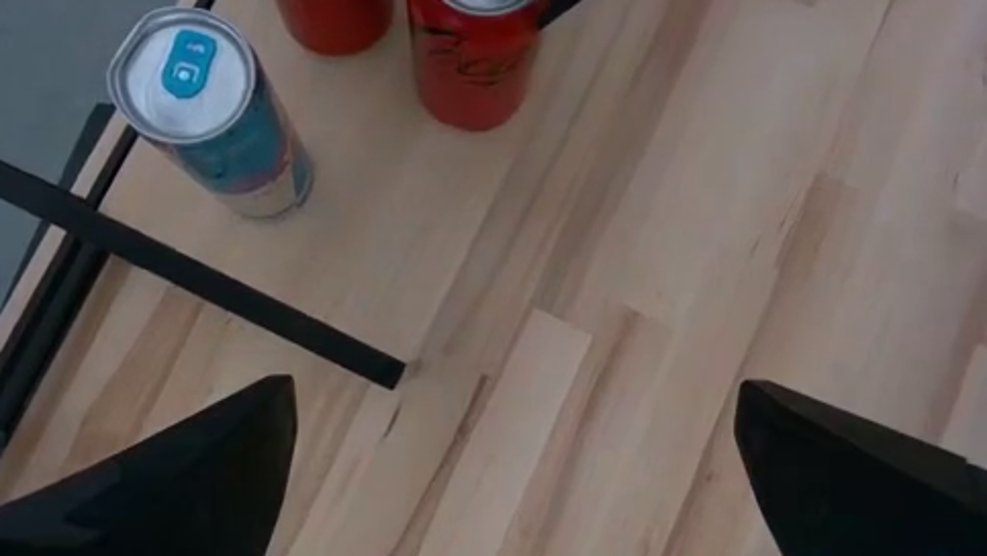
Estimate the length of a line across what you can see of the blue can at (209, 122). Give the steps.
Actual span ≈ 4.7 cm
Edge pixels: (172, 160), (262, 70)
Span in the image = √((262 - 172)² + (160 - 70)²) = 127 px
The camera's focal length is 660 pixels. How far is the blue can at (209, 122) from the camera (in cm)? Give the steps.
Depth = focal length × actual span / span in the image = 660 × 4.7 / 127 = 24.4 cm
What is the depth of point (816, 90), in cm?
44.1
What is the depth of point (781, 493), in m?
0.10
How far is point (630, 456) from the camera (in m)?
0.41
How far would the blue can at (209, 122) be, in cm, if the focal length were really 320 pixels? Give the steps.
Depth = focal length × actual span / span in the image = 320 × 4.7 / 127 = 11.8 cm
